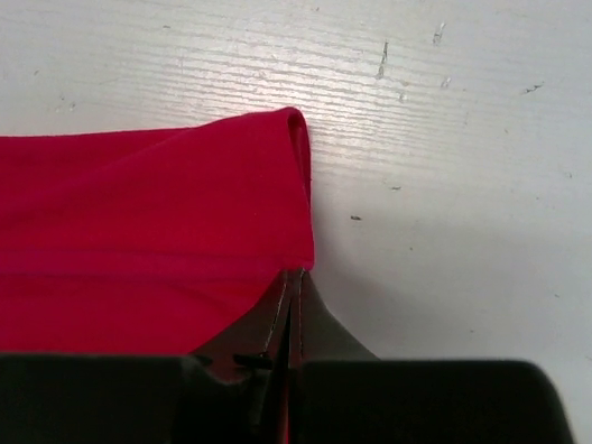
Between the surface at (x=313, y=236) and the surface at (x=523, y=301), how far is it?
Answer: 98 millimeters
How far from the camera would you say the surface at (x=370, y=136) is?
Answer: 191 millimeters
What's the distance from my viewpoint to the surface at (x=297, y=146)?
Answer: 188 millimeters
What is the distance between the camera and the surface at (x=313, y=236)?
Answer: 198 millimeters
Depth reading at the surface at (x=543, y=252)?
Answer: 186 millimeters
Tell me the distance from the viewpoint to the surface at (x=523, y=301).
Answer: 189 millimeters
